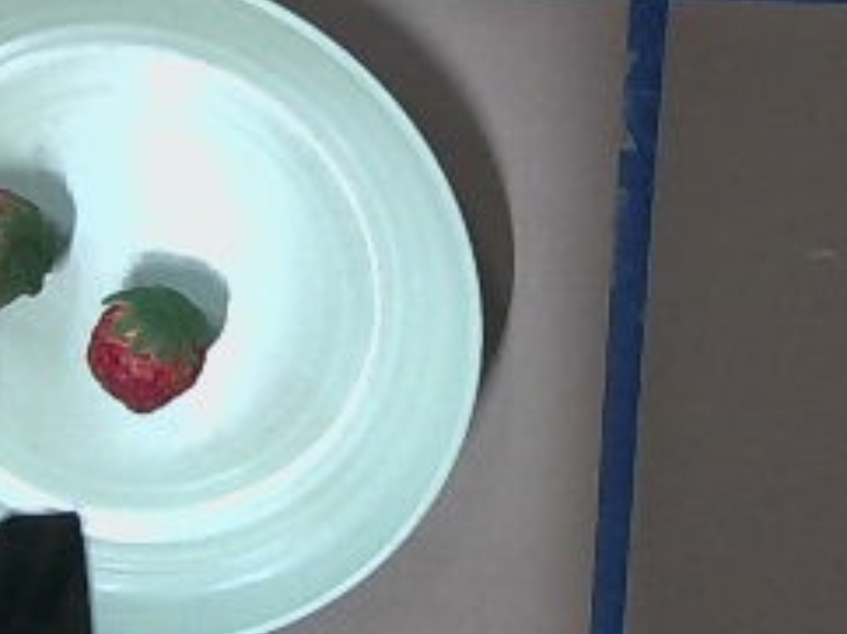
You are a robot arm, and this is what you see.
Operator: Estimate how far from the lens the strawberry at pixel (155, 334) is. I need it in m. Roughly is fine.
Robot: Approximately 0.42 metres.
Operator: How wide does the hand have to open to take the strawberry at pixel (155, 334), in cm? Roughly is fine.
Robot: 3 centimetres or so.
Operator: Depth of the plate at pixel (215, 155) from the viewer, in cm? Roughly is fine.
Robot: 43 centimetres from the camera.
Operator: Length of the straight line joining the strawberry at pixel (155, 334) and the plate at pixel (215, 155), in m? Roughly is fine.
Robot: I'd say 0.05 metres.
